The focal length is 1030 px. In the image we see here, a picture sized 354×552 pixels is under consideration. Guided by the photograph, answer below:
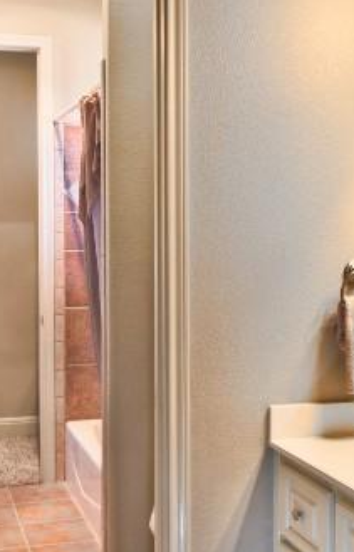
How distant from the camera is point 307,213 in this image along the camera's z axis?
2905 millimetres

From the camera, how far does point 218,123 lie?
283cm

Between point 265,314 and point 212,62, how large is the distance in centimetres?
68

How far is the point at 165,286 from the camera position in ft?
9.15

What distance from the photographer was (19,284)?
21.5 feet

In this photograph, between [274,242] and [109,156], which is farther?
[109,156]

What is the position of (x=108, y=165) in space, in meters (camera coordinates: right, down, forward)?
(-0.25, -0.40, 3.82)

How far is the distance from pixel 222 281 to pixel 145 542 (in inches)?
56.9

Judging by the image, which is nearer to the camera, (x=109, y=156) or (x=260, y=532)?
(x=260, y=532)

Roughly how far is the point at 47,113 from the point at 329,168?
2.88 meters

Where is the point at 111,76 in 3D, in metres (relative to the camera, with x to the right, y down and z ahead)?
(-0.23, -0.70, 3.79)

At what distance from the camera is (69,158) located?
18.0 ft

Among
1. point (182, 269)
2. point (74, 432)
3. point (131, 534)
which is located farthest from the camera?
point (74, 432)

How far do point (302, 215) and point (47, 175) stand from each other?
9.50 feet

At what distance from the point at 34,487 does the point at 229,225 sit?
124 inches

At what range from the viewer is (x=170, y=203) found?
2.79 metres

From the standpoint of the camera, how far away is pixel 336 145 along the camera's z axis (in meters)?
2.94

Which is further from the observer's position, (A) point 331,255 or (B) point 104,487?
(B) point 104,487

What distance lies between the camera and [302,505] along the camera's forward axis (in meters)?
2.62

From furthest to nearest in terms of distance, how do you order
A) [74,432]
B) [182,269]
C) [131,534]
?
1. [74,432]
2. [131,534]
3. [182,269]

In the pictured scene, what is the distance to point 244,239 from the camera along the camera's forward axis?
9.32ft

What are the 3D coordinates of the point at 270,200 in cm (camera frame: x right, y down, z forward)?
(26, -20, 287)

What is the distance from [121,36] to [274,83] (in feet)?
3.60
